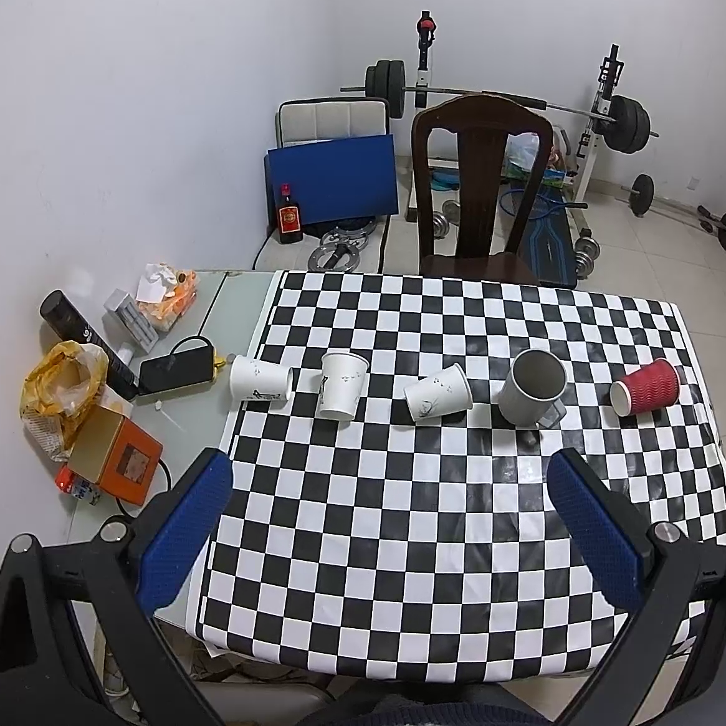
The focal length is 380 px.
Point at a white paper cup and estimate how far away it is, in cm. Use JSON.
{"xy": [445, 392], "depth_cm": 52.0}
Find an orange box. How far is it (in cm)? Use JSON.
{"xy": [116, 454], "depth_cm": 41.8}
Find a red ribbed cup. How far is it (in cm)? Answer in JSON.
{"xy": [652, 387], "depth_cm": 49.9}
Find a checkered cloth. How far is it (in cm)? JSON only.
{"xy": [372, 547], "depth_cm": 45.1}
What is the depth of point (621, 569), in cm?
6.6
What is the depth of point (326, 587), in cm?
41.8
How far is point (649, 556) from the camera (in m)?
0.06
